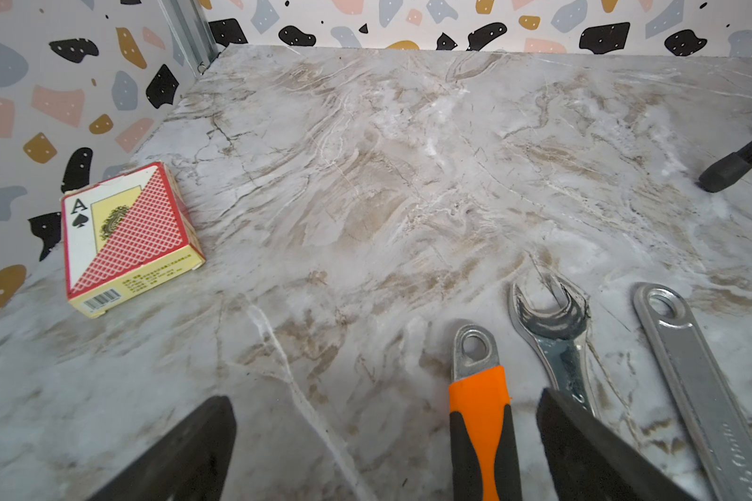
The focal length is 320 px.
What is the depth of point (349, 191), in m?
0.242
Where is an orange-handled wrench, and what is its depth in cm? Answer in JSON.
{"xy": [481, 425], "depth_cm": 13.8}
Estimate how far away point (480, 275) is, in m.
0.197
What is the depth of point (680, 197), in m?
0.237
